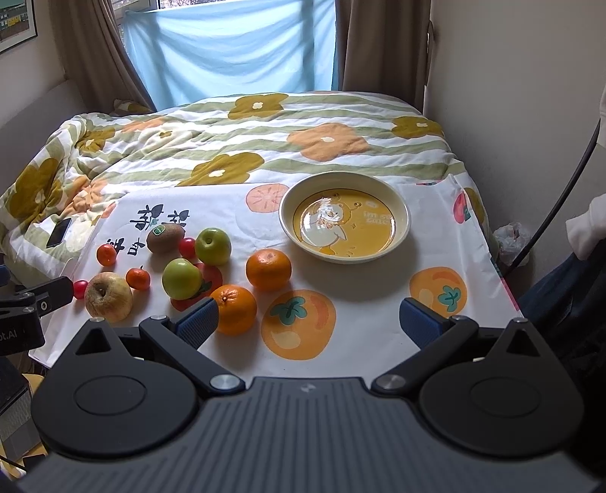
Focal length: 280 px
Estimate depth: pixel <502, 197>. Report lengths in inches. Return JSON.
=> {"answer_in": 33.7}
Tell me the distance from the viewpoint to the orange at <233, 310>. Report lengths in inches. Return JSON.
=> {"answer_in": 11.6}
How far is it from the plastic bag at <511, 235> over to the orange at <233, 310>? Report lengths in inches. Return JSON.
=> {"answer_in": 34.9}
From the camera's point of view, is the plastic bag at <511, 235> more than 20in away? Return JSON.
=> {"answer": true}
